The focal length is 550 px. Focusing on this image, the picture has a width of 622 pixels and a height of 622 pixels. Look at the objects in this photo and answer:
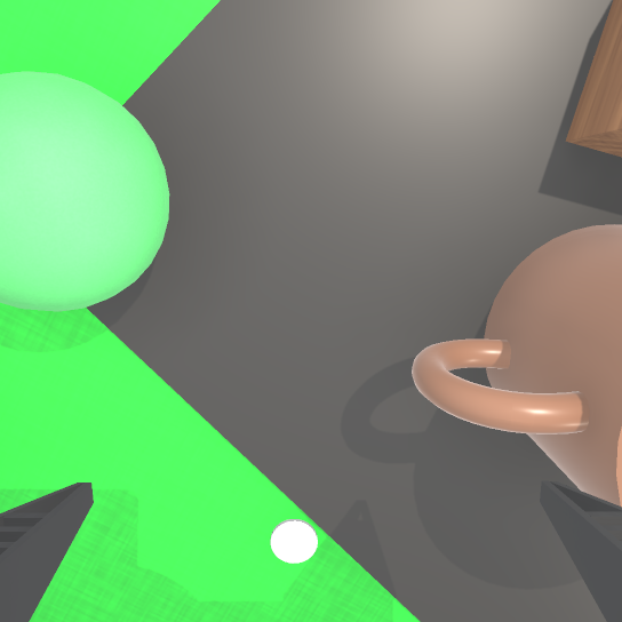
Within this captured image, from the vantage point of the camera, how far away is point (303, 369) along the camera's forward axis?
0.212 m

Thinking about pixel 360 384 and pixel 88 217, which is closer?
pixel 88 217

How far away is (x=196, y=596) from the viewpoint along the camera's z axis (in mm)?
234

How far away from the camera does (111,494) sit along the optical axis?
22.5 cm

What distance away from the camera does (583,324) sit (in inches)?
5.71

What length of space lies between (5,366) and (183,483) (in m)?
0.084

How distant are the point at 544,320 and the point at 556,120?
7.8 centimetres

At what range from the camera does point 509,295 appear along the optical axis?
19.6 cm

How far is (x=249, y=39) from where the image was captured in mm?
188

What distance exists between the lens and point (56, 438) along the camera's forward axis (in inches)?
8.64

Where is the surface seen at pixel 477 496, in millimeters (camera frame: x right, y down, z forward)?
(68, 76, 223)

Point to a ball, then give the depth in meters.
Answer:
[69, 193], 0.135 meters

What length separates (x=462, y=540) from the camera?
0.227 metres

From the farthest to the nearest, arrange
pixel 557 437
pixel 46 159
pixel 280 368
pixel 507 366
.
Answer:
pixel 280 368, pixel 507 366, pixel 557 437, pixel 46 159

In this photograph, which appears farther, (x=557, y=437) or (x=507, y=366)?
(x=507, y=366)

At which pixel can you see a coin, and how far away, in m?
(294, 541), 0.227 m

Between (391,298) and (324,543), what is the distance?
10.8 cm

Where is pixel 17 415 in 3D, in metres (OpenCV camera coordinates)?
(-0.117, 0.042, 0.217)

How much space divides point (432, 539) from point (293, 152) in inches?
6.48
